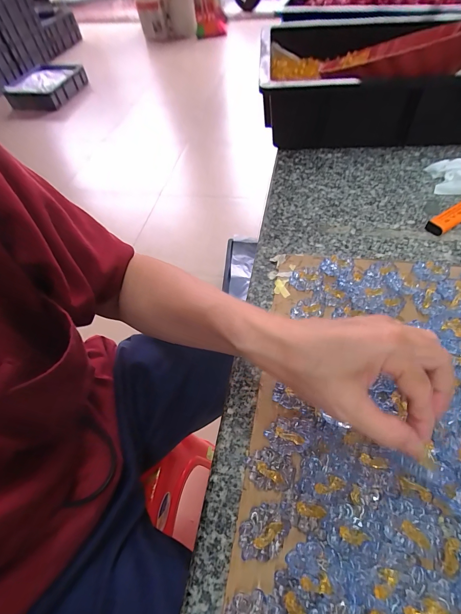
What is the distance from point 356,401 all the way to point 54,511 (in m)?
0.291

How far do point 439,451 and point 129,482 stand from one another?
0.344 m

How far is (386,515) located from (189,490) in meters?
0.453

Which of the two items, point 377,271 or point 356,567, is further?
point 377,271

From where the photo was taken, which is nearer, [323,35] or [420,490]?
[420,490]

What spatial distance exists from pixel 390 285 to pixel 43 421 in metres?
0.339

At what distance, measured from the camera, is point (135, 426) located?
39.4cm

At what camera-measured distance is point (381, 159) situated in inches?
19.88

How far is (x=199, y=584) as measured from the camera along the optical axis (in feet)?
0.615

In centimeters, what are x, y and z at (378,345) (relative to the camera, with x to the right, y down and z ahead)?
(8.6, 2.3, 16.8)

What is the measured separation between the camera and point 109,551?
1.050 feet

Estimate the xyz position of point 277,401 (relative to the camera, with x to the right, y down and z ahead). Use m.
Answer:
(0.042, 0.085, 0.258)

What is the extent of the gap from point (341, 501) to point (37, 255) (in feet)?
0.885

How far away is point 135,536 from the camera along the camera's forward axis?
0.340 meters

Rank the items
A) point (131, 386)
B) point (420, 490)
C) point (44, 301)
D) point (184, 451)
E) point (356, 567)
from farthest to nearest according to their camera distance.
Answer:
point (184, 451) > point (131, 386) > point (44, 301) > point (420, 490) > point (356, 567)

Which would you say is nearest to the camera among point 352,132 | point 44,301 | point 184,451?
point 44,301

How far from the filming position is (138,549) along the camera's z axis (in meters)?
0.327

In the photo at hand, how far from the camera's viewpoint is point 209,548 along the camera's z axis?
20.0 cm

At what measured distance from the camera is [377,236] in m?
0.390

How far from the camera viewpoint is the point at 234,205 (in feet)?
5.816

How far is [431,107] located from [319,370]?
0.472 meters

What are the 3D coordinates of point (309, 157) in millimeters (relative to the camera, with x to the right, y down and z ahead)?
(134, -238, 527)

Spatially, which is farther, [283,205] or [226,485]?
[283,205]
